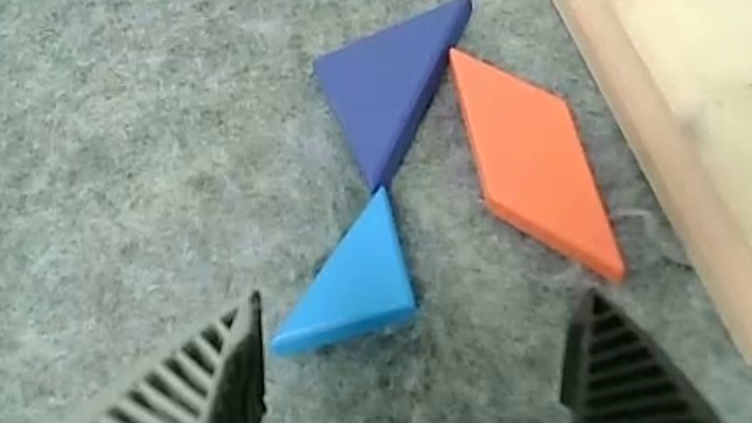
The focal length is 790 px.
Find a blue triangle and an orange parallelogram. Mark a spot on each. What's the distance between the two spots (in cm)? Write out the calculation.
Blue triangle: at (354, 285), depth ≈ 18.0 cm
Orange parallelogram: at (534, 161), depth ≈ 19.3 cm
Gap across the image ≈ 5.3 cm
Depth gap = 19.3 - 18.0 = 1.3 cm
Distance = √(gap across the image² + depth gap²) = √(5.3² + 1.3²) = 5.5 cm
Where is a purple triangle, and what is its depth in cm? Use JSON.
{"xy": [389, 77], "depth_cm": 21.2}
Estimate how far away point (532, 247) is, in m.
0.187
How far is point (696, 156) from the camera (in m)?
0.189
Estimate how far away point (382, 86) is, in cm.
21.1
